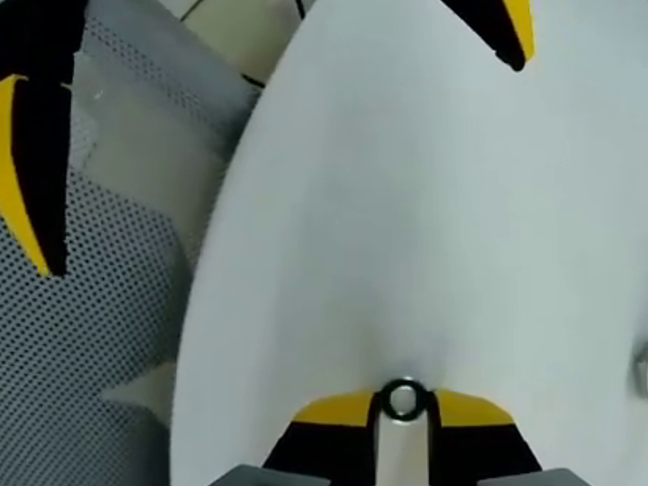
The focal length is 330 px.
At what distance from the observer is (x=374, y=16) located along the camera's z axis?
0.618 ft

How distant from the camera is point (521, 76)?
15.1 centimetres

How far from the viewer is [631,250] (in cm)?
10.8

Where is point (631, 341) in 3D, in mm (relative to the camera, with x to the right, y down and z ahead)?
(133, 45, 96)

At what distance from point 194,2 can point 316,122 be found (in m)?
2.34

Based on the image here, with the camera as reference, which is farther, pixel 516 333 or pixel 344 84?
pixel 344 84

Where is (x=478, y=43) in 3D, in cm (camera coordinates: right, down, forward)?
(8.9, -12.6, 16.4)

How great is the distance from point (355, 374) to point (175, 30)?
189 mm

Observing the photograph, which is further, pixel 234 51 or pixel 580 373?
pixel 234 51

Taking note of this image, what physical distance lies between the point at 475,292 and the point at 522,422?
58 millimetres

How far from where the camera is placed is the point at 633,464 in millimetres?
76

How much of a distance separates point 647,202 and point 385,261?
145 mm

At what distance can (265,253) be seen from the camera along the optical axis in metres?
0.15

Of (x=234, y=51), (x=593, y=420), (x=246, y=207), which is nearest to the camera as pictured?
(x=593, y=420)

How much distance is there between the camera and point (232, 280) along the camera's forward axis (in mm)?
147

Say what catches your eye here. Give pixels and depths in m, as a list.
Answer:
- small metal washer (405, 398): 0.114 m

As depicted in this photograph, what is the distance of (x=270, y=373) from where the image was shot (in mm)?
130

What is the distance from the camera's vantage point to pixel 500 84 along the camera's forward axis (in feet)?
0.50
